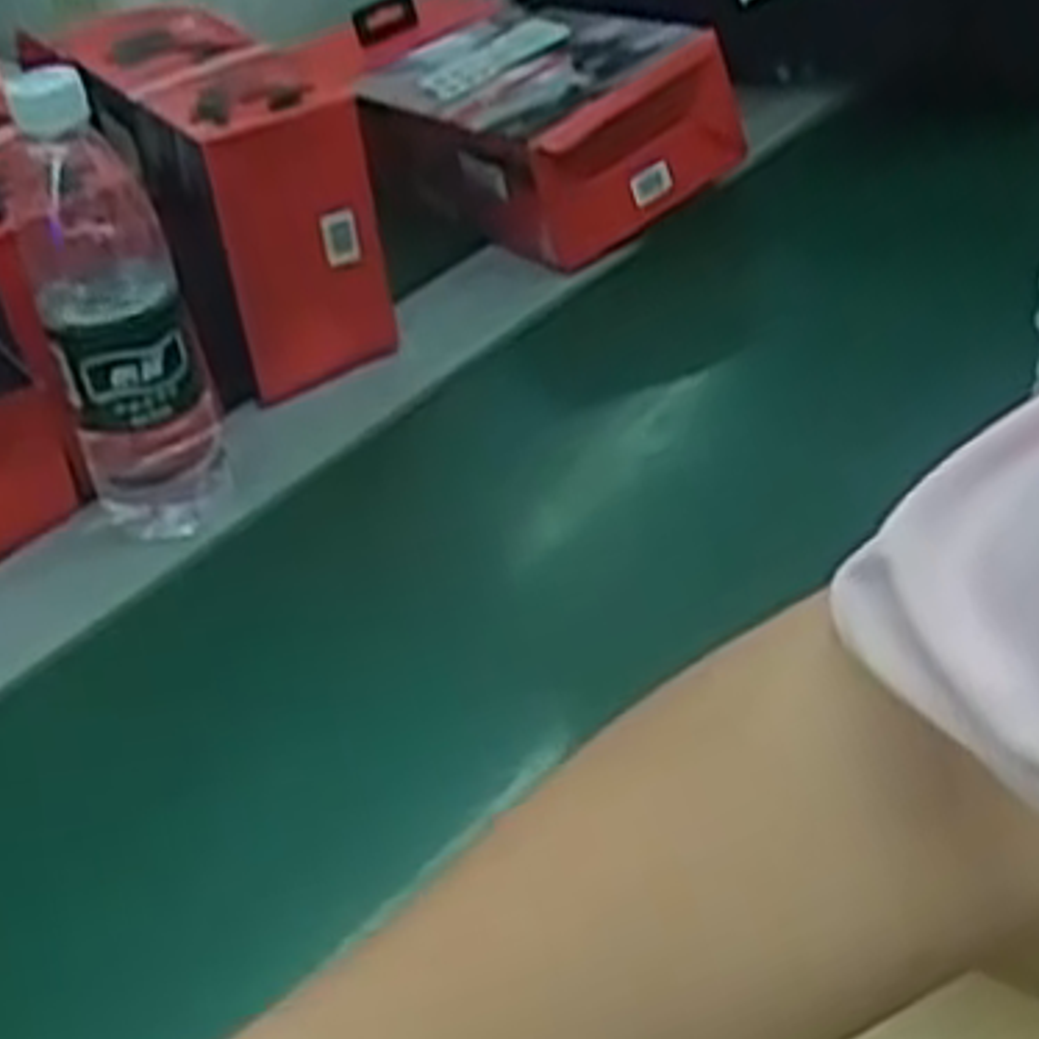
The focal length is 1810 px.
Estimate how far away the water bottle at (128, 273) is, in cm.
83.3
